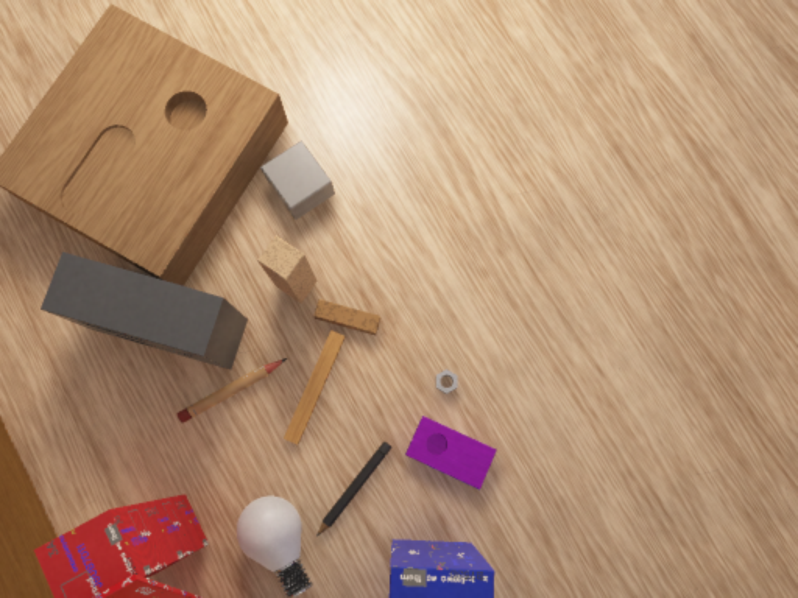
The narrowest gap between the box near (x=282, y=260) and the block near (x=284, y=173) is 4.4 cm.
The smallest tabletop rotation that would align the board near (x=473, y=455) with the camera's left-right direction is 25 deg.
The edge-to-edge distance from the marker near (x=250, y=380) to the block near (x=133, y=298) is 1.2 cm.
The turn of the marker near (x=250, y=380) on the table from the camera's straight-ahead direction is 60 deg.
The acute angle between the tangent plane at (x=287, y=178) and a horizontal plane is 0 deg.
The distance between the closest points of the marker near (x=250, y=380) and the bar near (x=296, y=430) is 2.7 cm.
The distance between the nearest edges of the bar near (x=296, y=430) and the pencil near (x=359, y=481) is 6.0 cm.
